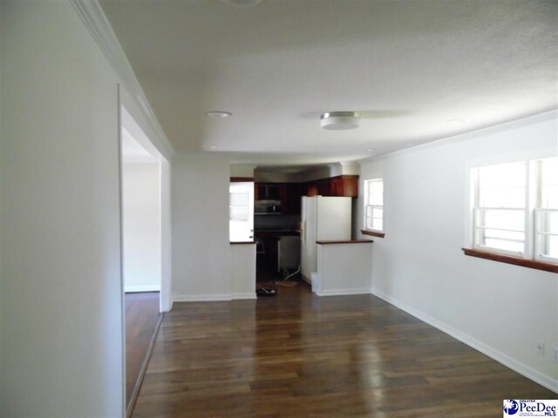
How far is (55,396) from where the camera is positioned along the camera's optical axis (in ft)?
3.59

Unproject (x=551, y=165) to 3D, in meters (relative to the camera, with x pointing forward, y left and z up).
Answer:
(3.11, -2.34, 0.37)

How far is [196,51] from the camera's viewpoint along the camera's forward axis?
170 cm

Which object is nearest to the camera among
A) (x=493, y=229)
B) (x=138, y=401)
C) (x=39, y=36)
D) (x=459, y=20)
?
(x=39, y=36)

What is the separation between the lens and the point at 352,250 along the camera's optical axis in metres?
6.09

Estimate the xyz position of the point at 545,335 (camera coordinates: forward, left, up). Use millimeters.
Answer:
(3066, -2250, -1072)

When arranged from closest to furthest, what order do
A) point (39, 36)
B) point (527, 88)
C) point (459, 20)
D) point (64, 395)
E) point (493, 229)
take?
point (39, 36) < point (64, 395) < point (459, 20) < point (527, 88) < point (493, 229)

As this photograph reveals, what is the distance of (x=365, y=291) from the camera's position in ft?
20.1

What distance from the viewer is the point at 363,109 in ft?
9.09

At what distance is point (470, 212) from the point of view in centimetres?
391

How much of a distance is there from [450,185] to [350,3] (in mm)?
3391

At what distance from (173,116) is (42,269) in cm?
222

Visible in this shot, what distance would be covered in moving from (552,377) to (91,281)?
3.54 metres

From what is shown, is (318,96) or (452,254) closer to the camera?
(318,96)

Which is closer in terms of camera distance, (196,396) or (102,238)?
(102,238)

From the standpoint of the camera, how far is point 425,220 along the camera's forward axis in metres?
4.67

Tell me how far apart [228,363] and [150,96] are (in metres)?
2.47

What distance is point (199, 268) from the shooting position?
5555mm

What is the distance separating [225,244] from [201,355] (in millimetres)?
2204

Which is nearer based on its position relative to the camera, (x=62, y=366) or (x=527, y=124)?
(x=62, y=366)

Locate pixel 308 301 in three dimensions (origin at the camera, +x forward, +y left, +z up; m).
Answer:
(5.59, -0.45, -1.43)

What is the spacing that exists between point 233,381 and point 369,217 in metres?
4.10

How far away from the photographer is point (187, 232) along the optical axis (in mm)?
5504
